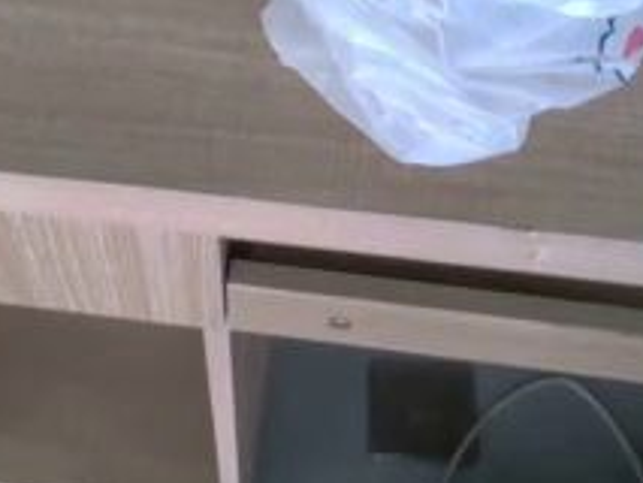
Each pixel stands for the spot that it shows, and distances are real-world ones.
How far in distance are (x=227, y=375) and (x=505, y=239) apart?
10.13 inches

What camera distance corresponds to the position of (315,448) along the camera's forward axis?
1017mm

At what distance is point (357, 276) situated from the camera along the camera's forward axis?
1.486 ft

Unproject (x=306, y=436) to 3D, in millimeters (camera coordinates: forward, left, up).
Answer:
(1022, 18, -202)

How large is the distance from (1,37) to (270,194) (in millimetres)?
135

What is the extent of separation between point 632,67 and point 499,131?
7.7 cm

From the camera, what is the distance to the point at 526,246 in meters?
0.364

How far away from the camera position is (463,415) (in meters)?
1.034

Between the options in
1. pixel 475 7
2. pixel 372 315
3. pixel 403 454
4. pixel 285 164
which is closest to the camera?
pixel 475 7

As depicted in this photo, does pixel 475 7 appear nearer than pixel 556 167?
Yes

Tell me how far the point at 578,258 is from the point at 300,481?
2.239 ft

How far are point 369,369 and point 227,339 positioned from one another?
0.557 metres

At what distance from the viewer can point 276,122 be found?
376mm

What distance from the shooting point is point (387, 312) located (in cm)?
45.7

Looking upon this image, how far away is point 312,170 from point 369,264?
0.312ft

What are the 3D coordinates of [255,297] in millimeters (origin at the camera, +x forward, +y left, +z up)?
(454, 32, -26)

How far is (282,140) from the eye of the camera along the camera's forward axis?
1.220ft

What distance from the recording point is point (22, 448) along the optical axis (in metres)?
0.884

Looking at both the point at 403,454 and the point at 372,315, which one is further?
the point at 403,454

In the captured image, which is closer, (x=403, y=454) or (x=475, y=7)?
(x=475, y=7)

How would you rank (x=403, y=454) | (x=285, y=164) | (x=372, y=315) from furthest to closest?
(x=403, y=454)
(x=372, y=315)
(x=285, y=164)

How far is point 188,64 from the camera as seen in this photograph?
0.389 meters

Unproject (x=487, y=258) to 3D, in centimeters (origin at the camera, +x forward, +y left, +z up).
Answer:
(37.2, -6.0, -0.6)
